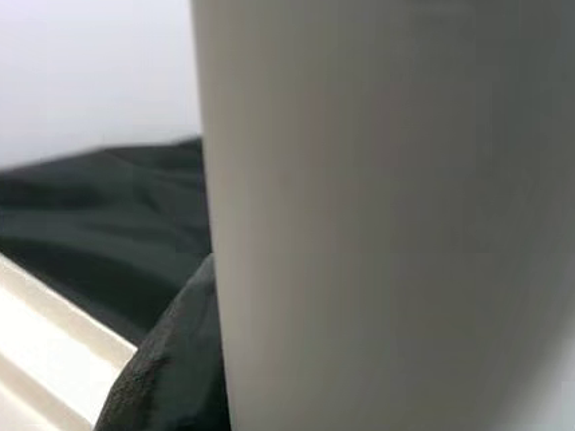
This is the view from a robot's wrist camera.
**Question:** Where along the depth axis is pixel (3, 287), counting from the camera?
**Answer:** About 0.416 m.

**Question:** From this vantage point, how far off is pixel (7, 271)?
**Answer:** About 0.433 m.

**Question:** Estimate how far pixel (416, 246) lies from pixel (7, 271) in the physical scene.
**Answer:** About 0.448 m.

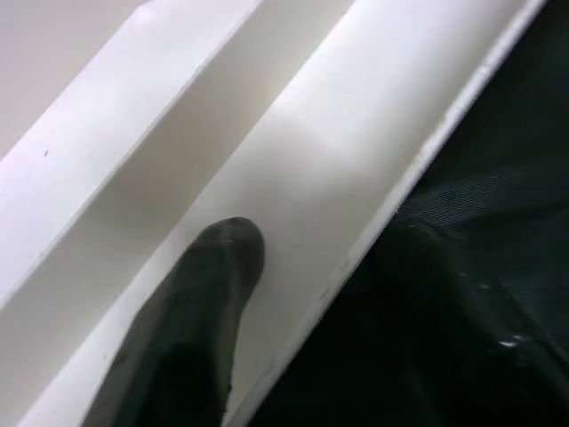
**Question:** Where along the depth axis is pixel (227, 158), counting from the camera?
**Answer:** About 0.129 m.

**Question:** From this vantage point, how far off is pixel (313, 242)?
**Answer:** About 0.103 m.

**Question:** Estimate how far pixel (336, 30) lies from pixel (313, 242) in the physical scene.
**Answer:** About 0.090 m.

